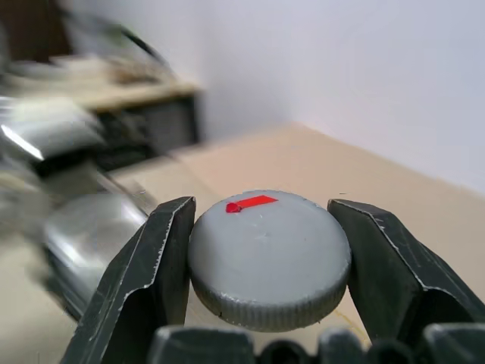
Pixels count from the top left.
the round grey lid - width (centimetres): 4.4
the round grey lid distance from viewpoint (centimetres): 7.9
